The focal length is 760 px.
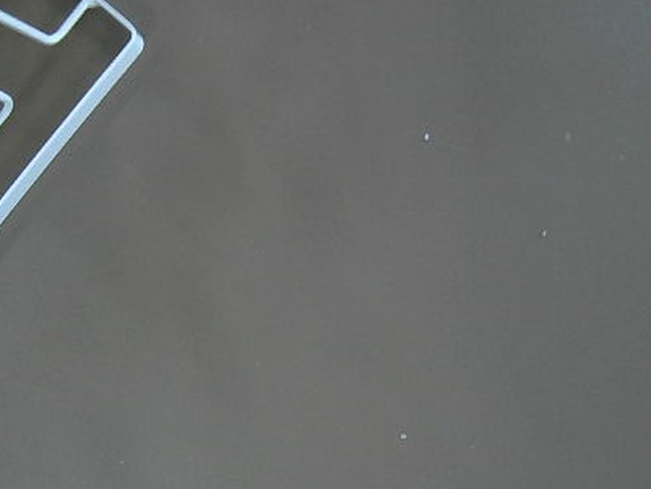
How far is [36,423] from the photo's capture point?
32.8cm

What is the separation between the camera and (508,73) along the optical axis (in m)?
0.335

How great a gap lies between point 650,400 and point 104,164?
0.261m

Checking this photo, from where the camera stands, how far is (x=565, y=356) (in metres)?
0.331

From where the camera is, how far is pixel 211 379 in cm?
33.0

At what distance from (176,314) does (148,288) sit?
1.7 centimetres

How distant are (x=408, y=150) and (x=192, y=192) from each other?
9.6 centimetres

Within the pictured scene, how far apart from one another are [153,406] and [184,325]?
39mm

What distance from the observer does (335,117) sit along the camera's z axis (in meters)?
0.333

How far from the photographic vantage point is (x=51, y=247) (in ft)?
1.086

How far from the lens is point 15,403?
0.329 metres

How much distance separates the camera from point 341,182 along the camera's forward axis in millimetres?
333

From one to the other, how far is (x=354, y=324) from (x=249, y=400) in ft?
0.189

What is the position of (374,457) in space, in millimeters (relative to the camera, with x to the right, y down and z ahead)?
(22, 94, 329)

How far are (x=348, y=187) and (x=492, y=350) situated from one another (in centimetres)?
9.5

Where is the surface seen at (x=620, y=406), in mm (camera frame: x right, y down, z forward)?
(130, 71, 331)

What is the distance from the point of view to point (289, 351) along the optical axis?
0.330m

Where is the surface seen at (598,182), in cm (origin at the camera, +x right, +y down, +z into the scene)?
(11.8, -2.7, 33.4)
